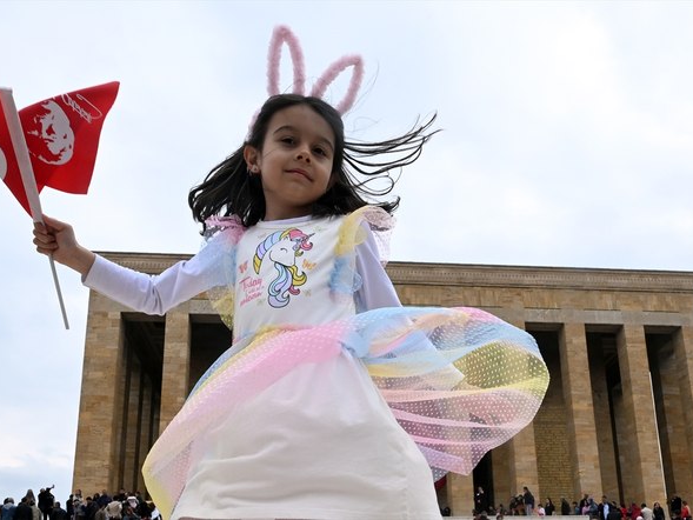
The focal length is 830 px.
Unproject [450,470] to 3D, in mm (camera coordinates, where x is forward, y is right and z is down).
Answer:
(2705, 339, 687)

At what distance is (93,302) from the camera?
26.0m

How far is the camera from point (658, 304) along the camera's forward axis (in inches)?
1085

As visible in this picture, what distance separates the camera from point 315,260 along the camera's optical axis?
2.57 metres

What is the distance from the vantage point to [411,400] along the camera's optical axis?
2574mm

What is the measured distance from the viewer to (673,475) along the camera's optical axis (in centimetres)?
2705

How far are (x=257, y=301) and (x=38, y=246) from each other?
0.72 meters

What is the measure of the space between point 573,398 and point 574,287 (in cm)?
380

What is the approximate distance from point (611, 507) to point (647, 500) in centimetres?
459

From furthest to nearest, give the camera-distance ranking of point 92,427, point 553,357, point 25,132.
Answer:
point 553,357 > point 92,427 > point 25,132

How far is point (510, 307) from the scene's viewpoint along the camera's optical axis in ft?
87.8

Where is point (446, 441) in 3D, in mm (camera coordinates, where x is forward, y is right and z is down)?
(2670, 323, 587)

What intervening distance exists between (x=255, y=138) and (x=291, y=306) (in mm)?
706

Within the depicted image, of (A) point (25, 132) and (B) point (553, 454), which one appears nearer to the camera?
(A) point (25, 132)

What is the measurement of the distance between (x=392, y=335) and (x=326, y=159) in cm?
66

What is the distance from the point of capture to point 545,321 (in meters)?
26.8

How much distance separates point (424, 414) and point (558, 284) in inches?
1008

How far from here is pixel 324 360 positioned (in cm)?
224

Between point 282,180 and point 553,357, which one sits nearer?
point 282,180

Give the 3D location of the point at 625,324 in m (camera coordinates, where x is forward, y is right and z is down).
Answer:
(27.06, 9.18, 2.11)

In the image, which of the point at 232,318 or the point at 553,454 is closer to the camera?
the point at 232,318

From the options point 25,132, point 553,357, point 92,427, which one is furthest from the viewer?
point 553,357

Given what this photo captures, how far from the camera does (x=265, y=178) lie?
8.95 ft
